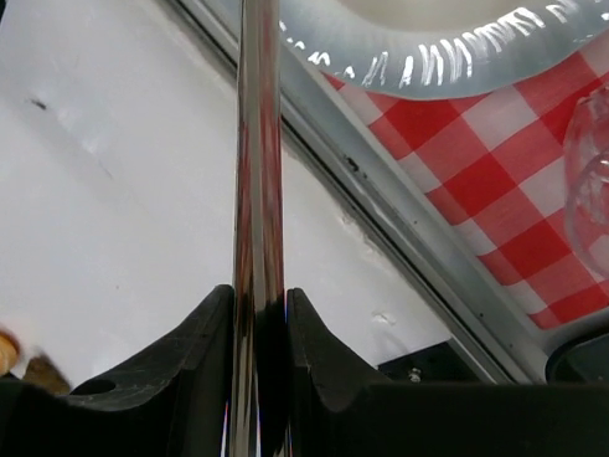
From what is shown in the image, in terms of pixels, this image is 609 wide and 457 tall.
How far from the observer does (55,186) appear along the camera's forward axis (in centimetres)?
43.8

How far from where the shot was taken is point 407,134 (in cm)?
29.7

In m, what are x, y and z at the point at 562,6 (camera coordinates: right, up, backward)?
(0.115, 0.099, -0.222)

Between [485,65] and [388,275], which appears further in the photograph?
[388,275]

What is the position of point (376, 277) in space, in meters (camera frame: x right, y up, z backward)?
(0.054, -0.037, -0.375)

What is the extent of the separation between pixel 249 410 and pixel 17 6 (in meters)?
0.364

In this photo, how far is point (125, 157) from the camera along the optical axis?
392mm

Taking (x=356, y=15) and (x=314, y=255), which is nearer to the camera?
(x=356, y=15)

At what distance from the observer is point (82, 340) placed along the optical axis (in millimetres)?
554

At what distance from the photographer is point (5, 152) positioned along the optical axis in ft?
1.423

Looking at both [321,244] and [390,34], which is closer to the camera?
[390,34]

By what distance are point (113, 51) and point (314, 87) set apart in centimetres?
15.1

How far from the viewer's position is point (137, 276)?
1.537ft

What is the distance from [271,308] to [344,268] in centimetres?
25.3

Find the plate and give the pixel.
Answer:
(429, 25)

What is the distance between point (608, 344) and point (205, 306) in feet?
1.103

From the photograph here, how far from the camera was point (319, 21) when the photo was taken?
0.835ft

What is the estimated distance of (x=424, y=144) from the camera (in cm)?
29.8
